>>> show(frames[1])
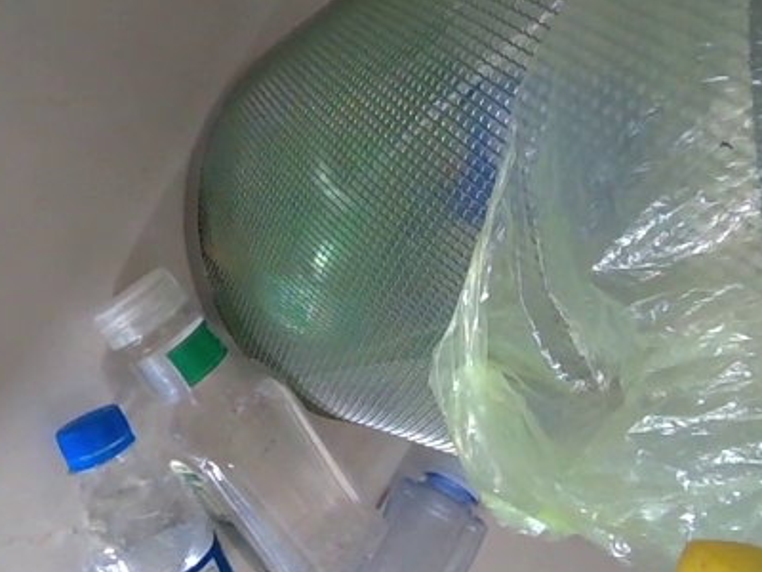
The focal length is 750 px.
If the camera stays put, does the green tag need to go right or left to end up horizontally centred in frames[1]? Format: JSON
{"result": "right"}
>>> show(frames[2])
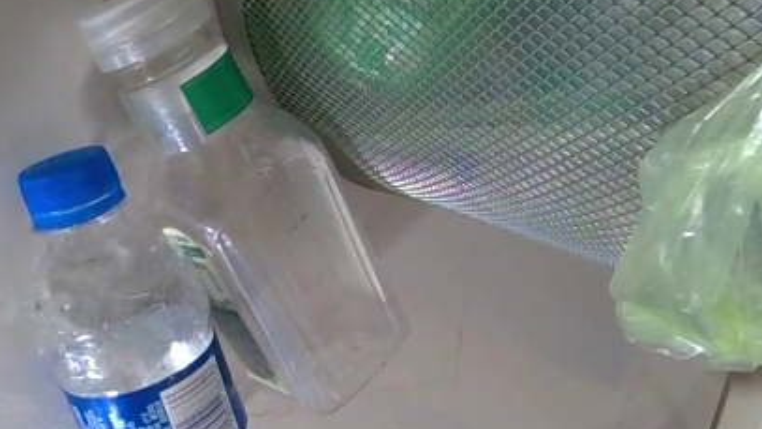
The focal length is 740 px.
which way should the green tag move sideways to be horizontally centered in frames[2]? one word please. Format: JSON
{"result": "right"}
